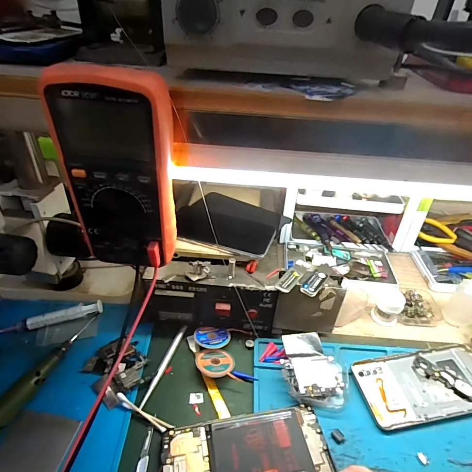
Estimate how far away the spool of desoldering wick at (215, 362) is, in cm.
38.6
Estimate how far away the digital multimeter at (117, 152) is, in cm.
28.1
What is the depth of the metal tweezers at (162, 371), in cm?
38.8
